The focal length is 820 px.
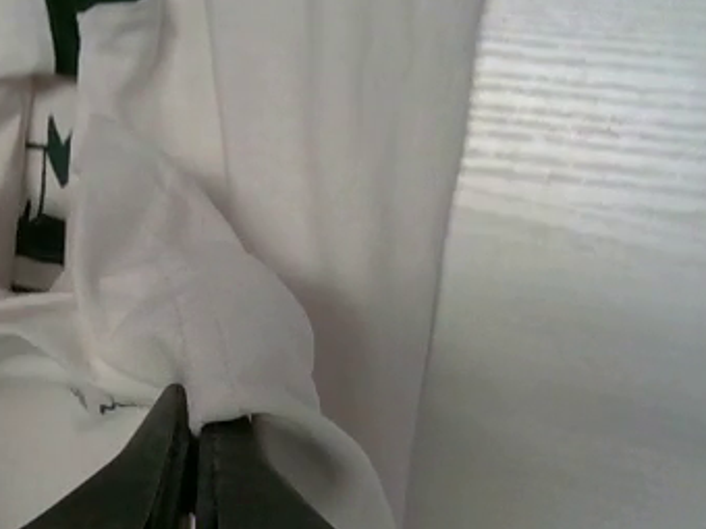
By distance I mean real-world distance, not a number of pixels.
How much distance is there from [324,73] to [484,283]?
0.255ft

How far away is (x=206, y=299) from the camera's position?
162mm

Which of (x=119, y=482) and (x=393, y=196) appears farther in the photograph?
(x=393, y=196)

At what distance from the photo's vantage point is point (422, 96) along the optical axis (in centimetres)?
24.6

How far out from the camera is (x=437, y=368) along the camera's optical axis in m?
0.25

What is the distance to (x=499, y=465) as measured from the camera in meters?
0.25

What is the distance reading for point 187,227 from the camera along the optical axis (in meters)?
0.19

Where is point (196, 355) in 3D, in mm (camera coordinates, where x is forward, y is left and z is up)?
(144, 28, -16)

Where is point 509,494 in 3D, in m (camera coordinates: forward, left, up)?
(0.247, -0.046, -0.069)

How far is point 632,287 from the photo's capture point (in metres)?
0.24

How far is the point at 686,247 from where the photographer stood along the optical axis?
237mm

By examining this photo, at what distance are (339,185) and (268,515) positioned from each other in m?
0.17

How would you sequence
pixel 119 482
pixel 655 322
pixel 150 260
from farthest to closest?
pixel 655 322, pixel 150 260, pixel 119 482

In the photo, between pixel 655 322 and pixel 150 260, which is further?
pixel 655 322

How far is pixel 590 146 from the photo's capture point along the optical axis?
241 millimetres

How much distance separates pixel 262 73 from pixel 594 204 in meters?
0.10

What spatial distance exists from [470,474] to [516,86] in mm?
114

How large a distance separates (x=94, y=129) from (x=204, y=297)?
7.1 cm

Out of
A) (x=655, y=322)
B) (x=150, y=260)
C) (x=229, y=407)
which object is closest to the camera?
(x=229, y=407)

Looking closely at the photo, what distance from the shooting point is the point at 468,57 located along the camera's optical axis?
245mm

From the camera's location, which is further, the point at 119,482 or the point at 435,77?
the point at 435,77

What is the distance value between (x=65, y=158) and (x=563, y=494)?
0.622 feet

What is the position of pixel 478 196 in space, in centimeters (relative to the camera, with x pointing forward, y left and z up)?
(24.6, -3.6, 2.0)
